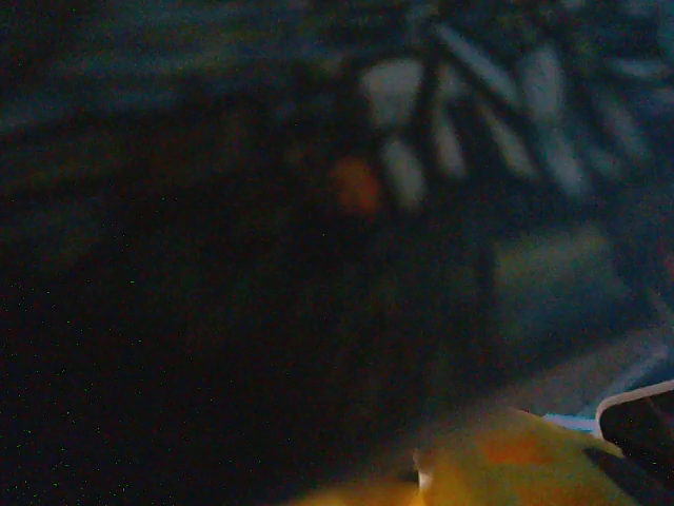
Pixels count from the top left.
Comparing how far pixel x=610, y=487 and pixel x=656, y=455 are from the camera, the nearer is pixel x=610, y=487.
